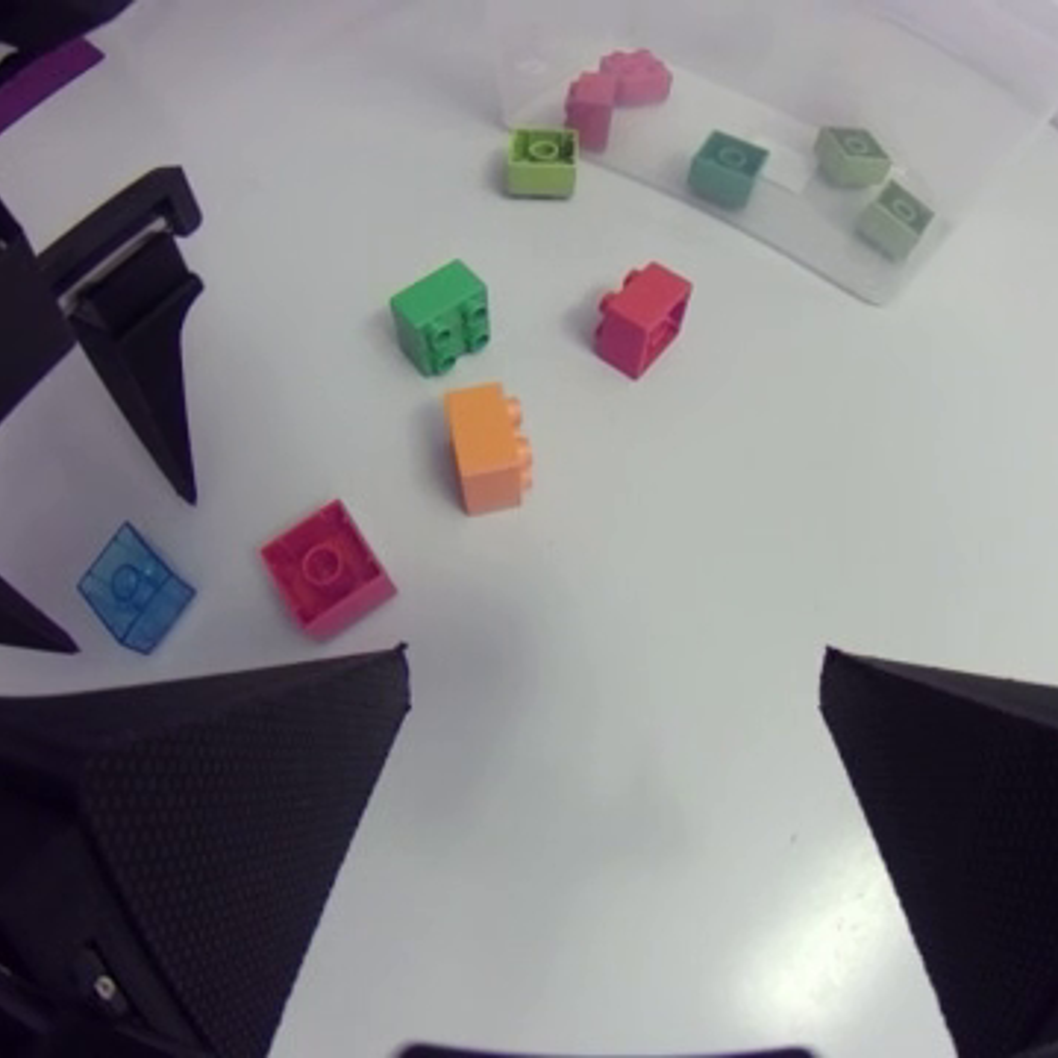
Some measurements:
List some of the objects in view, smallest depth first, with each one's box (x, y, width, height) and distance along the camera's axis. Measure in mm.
blue toy block: [79, 523, 115, 132], 178 mm
red toy block: [262, 503, 135, 135], 200 mm
orange toy block: [444, 382, 88, 132], 203 mm
green toy block: [391, 259, 100, 117], 226 mm
green toy block: [814, 126, 76, 62], 233 mm
red toy block: [594, 262, 97, 117], 234 mm
green toy block: [858, 182, 77, 80], 248 mm
pink toy block: [600, 50, 73, 56], 253 mm
pink toy block: [564, 73, 53, 80], 277 mm
green toy block: [688, 132, 79, 77], 277 mm
green toy block: [505, 129, 71, 71], 285 mm

